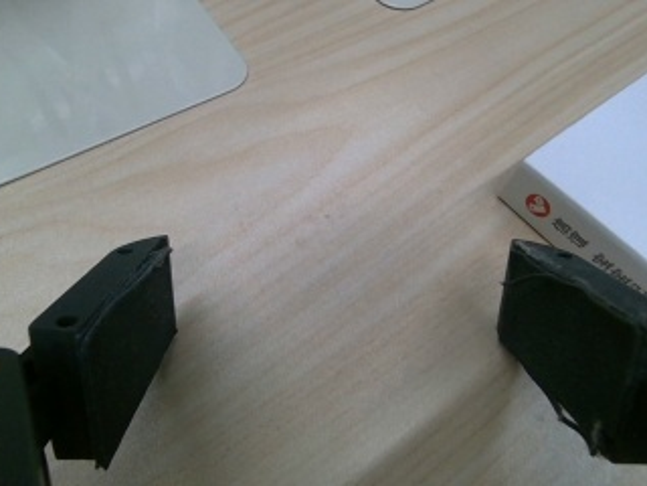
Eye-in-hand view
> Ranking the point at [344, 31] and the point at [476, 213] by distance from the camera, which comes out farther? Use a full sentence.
Of the point at [344, 31] and the point at [476, 213], the one with the larger depth is the point at [344, 31].
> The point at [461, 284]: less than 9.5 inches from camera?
Yes
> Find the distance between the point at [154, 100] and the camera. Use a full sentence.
The range from the camera to the point at [154, 100] is 5.3 inches.
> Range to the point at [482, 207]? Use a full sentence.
The range from the camera to the point at [482, 207] is 4.8 inches.
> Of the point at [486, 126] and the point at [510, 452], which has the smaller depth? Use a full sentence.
Between the point at [510, 452] and the point at [486, 126], the nearer to the camera turns out to be the point at [510, 452].
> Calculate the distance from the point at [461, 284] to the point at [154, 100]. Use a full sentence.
The direct distance between the point at [461, 284] and the point at [154, 100] works out to 4.2 inches.
